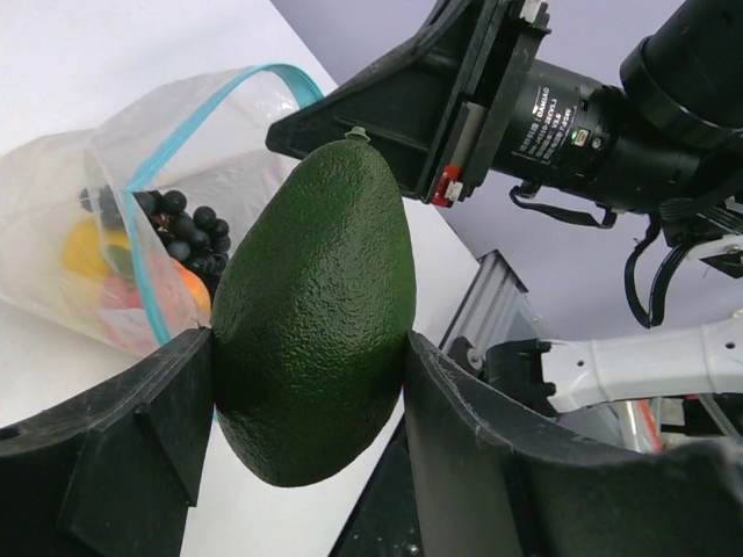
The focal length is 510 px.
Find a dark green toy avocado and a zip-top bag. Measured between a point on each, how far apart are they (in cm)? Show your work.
Dark green toy avocado: at (314, 313), depth ≈ 12.2 cm
Zip-top bag: at (47, 255), depth ≈ 40.4 cm
Gap in the image plane ≈ 22.4 cm
Depth gap = 40.4 − 12.2 = 28.2 cm
Straight-line distance = √(gap in the image plane² + depth gap²) = √(22.4² + 28.2²) = 36.0 cm
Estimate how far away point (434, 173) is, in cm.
23.7
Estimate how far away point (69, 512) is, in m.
0.064
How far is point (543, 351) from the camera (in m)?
0.528
